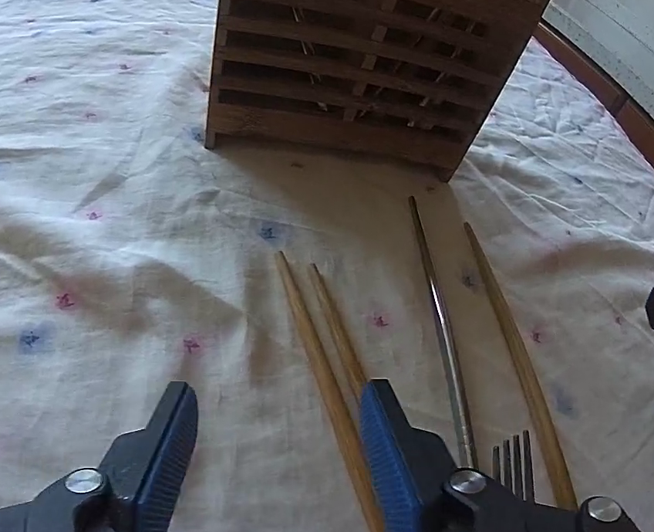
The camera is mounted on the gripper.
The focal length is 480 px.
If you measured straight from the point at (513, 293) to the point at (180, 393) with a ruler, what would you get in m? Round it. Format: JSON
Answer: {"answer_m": 0.18}
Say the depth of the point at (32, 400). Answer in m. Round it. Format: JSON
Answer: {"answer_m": 0.13}
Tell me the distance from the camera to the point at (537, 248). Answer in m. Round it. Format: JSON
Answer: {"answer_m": 0.25}
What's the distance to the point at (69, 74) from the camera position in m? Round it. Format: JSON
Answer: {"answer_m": 0.24}
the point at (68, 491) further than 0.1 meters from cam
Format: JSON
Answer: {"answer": false}
